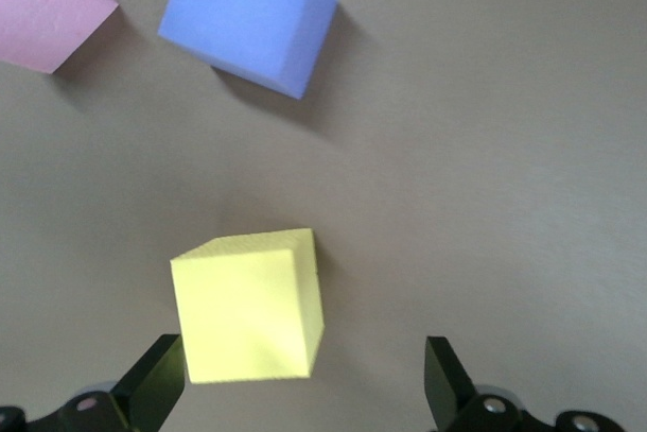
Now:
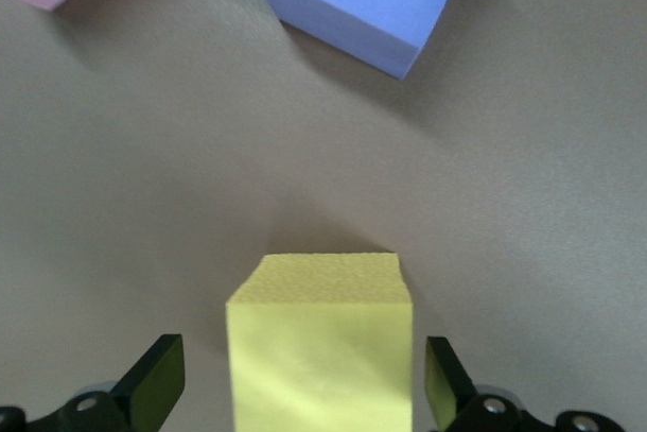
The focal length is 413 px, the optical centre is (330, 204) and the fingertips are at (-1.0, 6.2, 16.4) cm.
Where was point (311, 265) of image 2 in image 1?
[242, 239]
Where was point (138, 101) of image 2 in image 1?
[116, 132]
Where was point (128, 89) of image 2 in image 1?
[109, 124]
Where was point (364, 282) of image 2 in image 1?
[270, 243]
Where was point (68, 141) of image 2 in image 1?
[68, 165]
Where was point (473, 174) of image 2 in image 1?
[360, 164]
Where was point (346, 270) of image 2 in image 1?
[264, 239]
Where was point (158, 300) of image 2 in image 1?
[140, 281]
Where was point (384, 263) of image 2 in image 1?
[295, 233]
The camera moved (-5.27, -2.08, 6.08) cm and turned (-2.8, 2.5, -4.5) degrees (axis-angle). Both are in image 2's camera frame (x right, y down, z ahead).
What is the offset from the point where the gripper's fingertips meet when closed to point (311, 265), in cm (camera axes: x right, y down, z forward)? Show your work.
Match in image 1: (242, 239)
Lens distortion: small
Corrected for the turn = (242, 239) rotated by (2.8, -2.5, 4.5) degrees = (222, 211)
Disparity in x = 222 − 311 = -89 px
Pixels from centre = 222 − 330 = -108 px
Depth = (focal length × move right − pixels from centre × move ahead) ÷ disparity = (413 × (-5.27) − (-108) × 6.08) ÷ (-89) = (-2176.51 − (-656.64)) ÷ (-89) = -1519.87 ÷ (-89) = 17.1 cm
Right of the camera = (x − centre x) × depth ÷ focal length = (311 − 330) × 17.1 ÷ 413 = -0.8 cm
Down from the camera = (y − centre y) × depth ÷ focal length = (265 − 204) × 17.1 ÷ 413 = 2.5 cm
From the fingertips = (right, down, depth) − fingertips = (-0.8, 2.5, 17.1) − (-1.0, 6.2, 16.4) = (0.2, -3.7, 0.7) cm
Between the fingers? no
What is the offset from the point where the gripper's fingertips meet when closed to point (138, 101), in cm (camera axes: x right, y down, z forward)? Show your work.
Match in image 1: (116, 132)
Lens distortion: small
Corrected for the turn = (116, 132) rotated by (2.8, -2.5, 4.5) degrees = (98, 91)
Disparity in x = 98 − 138 = -40 px
Pixels from centre = 98 − 330 = -232 px
Depth = (focal length × move right − pixels from centre × move ahead) ÷ disparity = (413 × (-5.27) − (-232) × 6.08) ÷ (-40) = (-2176.51 − (-1410.56)) ÷ (-40) = -765.95 ÷ (-40) = 19.1 cm
Right of the camera = (x − centre x) × depth ÷ focal length = (138 − 330) × 19.1 ÷ 413 = -8.9 cm
Down from the camera = (y − centre y) × depth ÷ focal length = (101 − 204) × 19.1 ÷ 413 = -4.8 cm
From the fingertips = (right, down, depth) − fingertips = (-8.9, -4.8, 19.1) − (-1.0, 6.2, 16.4) = (-7.9, -11.0, 2.7) cm
Between the fingers? no
